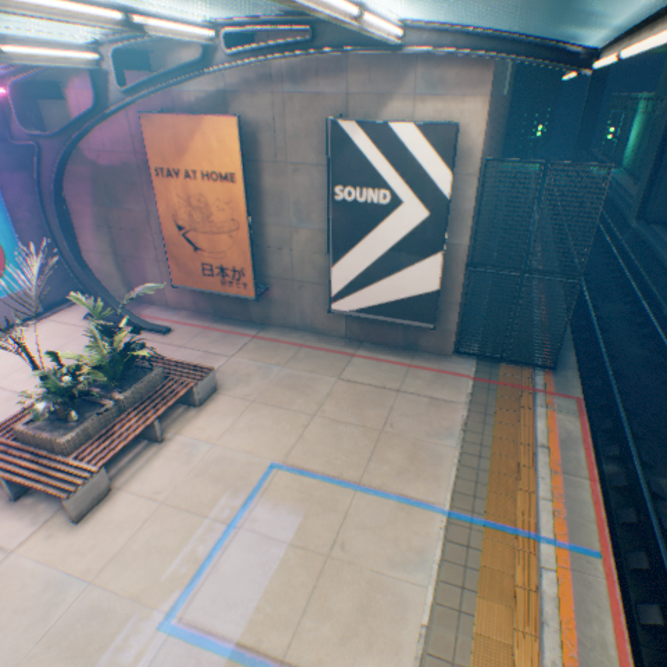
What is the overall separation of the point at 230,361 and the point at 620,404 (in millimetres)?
10136

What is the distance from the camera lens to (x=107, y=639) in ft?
18.4

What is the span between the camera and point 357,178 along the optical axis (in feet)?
31.4

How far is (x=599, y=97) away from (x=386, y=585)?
64.6 metres

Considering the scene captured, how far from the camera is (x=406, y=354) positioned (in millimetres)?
11725

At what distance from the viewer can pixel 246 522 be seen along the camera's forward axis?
714 cm

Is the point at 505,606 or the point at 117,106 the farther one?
the point at 117,106

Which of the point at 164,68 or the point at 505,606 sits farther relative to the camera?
the point at 164,68

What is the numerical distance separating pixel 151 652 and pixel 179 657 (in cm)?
37

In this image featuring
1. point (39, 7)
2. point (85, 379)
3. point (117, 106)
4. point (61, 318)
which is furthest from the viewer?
point (61, 318)

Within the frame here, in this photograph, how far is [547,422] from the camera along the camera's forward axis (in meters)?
9.26

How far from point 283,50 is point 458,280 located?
6.01 m

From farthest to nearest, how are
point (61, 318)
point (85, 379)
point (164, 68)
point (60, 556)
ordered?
1. point (61, 318)
2. point (164, 68)
3. point (85, 379)
4. point (60, 556)

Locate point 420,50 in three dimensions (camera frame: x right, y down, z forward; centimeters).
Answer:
(148, -473, 751)

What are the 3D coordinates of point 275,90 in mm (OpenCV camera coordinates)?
(-1289, -5470, 10255)

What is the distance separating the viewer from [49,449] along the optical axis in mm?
7872

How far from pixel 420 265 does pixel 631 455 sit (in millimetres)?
6335

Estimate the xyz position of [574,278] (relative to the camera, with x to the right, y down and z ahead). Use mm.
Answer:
(5418, -1231, 9737)

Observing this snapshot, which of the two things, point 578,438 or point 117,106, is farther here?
point 117,106

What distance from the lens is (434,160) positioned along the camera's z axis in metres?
8.85

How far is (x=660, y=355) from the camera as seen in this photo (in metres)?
14.0

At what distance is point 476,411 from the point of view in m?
9.60

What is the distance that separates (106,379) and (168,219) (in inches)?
210
